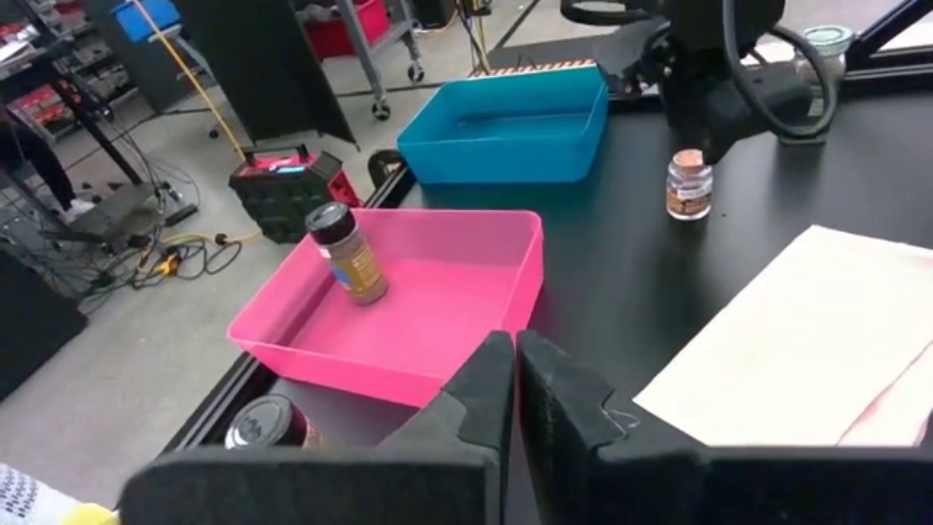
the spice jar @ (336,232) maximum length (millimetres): 109
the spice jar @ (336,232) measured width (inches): 1.6
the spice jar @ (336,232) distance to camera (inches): 17.3
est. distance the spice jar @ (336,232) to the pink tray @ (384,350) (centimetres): 11.9
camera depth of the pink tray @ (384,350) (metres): 0.440
